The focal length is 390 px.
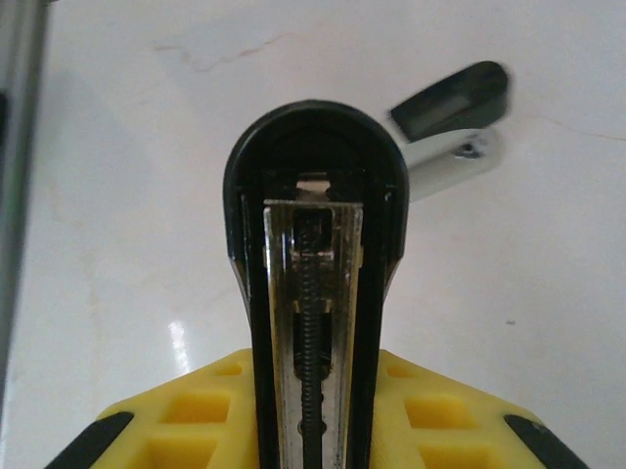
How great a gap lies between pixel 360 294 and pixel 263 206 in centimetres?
2.1

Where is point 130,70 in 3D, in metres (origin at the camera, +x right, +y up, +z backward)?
(-0.165, 0.150, -0.348)

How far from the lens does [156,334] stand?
22.7 cm

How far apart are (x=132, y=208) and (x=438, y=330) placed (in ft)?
0.72

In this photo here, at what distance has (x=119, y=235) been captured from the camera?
0.27m

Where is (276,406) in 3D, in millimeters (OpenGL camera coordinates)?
(-6, -30, -67)

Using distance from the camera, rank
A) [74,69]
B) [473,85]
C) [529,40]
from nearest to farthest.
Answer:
1. [473,85]
2. [529,40]
3. [74,69]

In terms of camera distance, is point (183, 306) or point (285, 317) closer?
point (285, 317)

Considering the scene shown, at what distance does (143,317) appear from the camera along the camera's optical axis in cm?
23.4

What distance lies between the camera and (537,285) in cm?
20.2

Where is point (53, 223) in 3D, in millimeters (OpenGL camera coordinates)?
(-190, 8, -281)

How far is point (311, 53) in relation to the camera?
31.6 centimetres

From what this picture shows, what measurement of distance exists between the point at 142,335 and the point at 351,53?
25.8 cm

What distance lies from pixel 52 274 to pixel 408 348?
0.24 metres

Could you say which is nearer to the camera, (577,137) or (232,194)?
(232,194)

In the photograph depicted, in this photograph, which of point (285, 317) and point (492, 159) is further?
point (492, 159)

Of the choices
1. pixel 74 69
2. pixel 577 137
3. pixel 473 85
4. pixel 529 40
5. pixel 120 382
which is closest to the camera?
pixel 473 85

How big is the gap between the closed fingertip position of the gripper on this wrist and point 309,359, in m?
0.03

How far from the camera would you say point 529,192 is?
22.7 cm

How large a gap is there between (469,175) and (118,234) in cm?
23.6

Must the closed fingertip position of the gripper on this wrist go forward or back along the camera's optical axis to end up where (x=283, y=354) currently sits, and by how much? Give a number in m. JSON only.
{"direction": "back", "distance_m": 0.029}

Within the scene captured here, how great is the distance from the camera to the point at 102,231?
27.0 cm

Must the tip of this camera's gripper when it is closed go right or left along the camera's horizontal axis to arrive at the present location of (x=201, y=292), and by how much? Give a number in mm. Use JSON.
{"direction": "left", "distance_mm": 69}

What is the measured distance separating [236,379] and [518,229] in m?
0.20

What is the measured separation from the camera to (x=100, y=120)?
0.32 metres

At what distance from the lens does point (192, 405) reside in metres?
0.07

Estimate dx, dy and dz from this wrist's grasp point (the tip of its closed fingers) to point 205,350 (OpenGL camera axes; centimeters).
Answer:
(-6.1, -3.2, -12.4)
